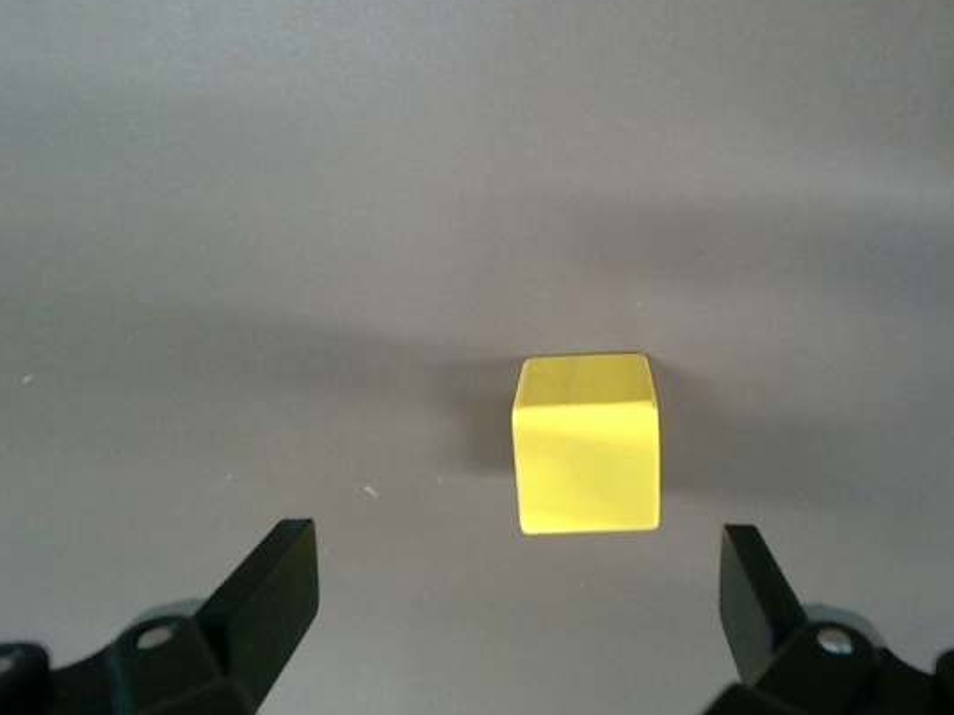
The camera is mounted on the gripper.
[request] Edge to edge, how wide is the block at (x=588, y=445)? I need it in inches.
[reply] 2.0
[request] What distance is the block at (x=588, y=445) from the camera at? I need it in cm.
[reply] 23.4
